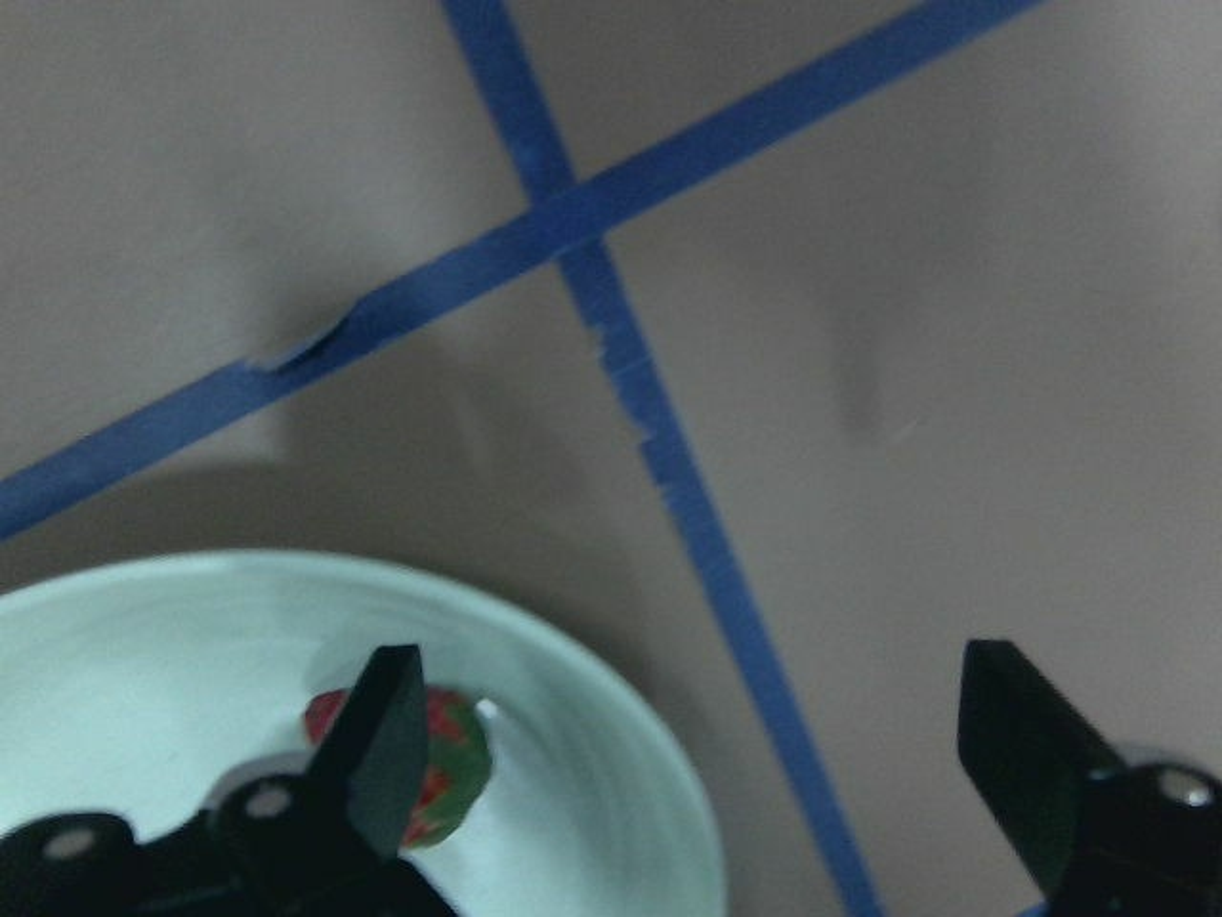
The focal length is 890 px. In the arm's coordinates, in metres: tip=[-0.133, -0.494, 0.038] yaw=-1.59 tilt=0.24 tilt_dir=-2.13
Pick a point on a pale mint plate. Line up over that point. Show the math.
Pale mint plate: pixel (155, 673)
Going straight down, the gripper lands at: (646, 578)
Offset right in the picture ≈ -0.098 m
Offset up in the picture ≈ -0.004 m
Picture right, in the arm's axes = (cos(yaw), sin(yaw)) = (cos(-1.59), sin(-1.59)) = (-0.019, -1.000)
Picture up, in the arm's axes = (-sin(yaw), cos(yaw)) = (1.000, -0.019)
Move = offset right × picture right + offset up × picture up = -0.098 × (-0.019, -1.000) + (-0.004) × (1.000, -0.019) = (-0.002, 0.098) m
Target = tip + move = (-0.133, -0.494) + (-0.002, 0.098) = (-0.135, -0.396) m
Length of the move = √((-0.002)² + 0.098²) = 0.098 m
Lined up before moving (within 0.02 m)? 0.098 ≥ 0.02, so no
